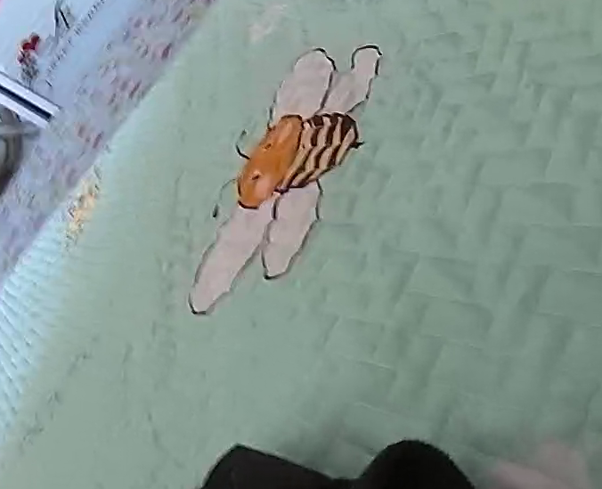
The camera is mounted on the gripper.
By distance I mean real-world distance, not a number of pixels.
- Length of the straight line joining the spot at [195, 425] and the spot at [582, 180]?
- 21.6 cm
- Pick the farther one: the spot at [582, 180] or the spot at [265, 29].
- the spot at [265, 29]
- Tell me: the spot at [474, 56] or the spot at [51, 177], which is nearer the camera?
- the spot at [474, 56]
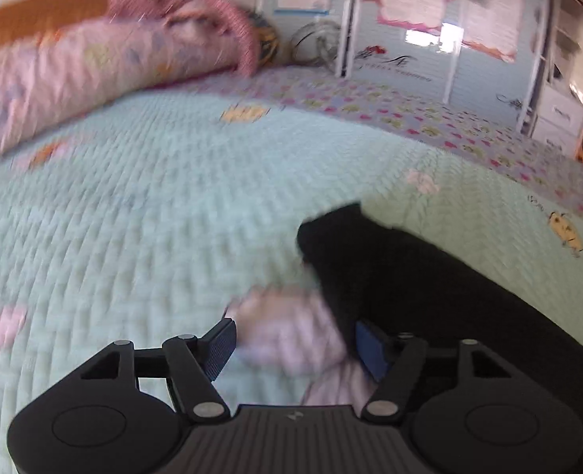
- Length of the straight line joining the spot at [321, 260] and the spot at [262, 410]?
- 14.0 cm
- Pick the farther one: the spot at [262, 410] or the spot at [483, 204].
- the spot at [483, 204]
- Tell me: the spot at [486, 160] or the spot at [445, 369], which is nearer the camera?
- the spot at [445, 369]
